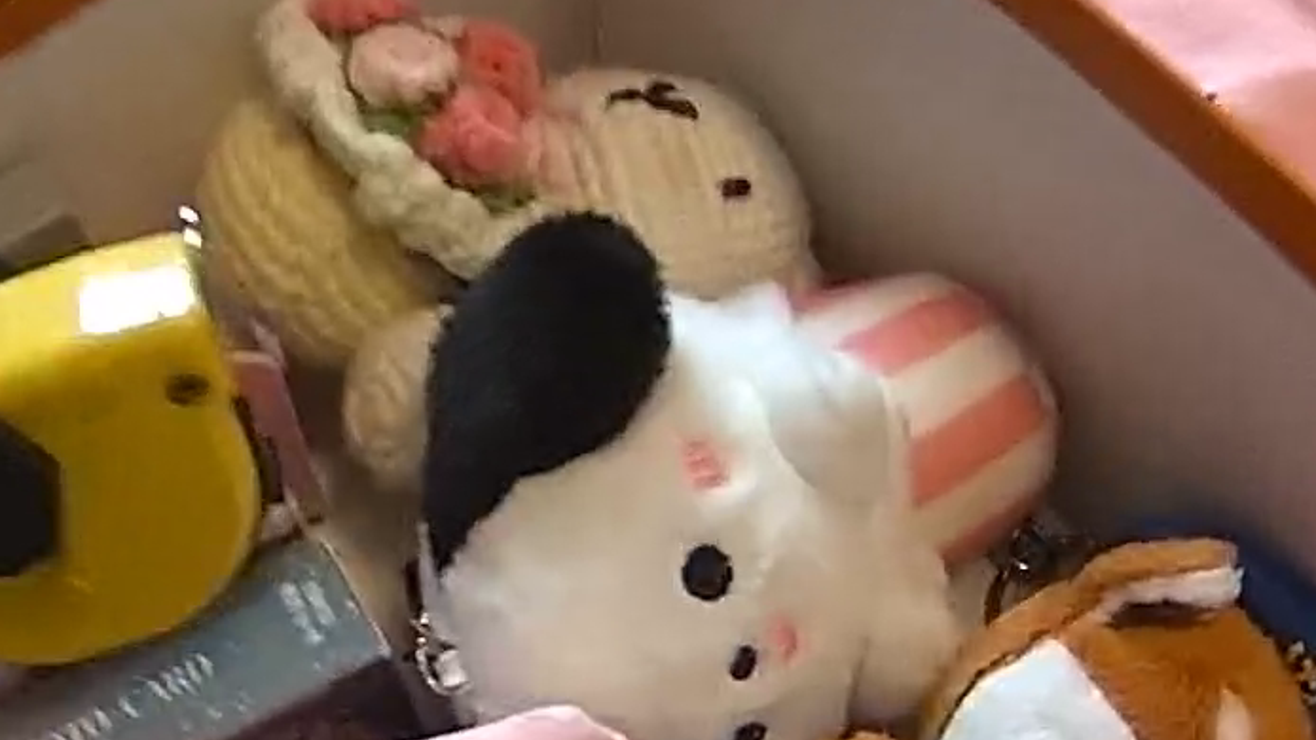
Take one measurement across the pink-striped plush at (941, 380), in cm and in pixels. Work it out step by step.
Actual size ≈ 4.7 cm
Edges: (881, 278), (1023, 518)
Size in the image = √((1023 − 881)² + (518 − 278)²) = 279 px
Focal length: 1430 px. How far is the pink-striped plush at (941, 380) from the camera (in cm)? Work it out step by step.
Depth = focal length × actual size / size in the image = 1430 × 4.7 / 279 = 24.1 cm
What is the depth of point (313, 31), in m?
0.223
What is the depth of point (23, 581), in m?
0.162
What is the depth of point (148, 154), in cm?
24.4
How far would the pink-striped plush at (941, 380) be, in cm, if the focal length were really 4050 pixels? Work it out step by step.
Depth = focal length × actual size / size in the image = 4050 × 4.7 / 279 = 68.2 cm
